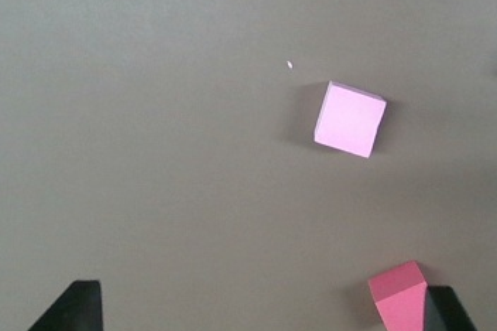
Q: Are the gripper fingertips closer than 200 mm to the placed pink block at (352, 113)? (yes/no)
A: No
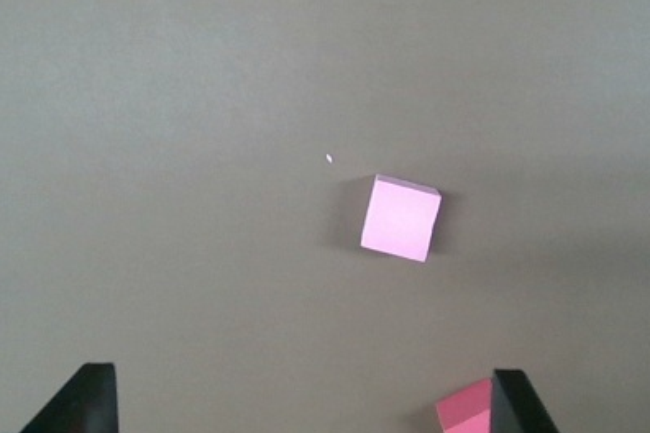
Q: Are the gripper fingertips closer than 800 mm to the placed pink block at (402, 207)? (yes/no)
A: Yes
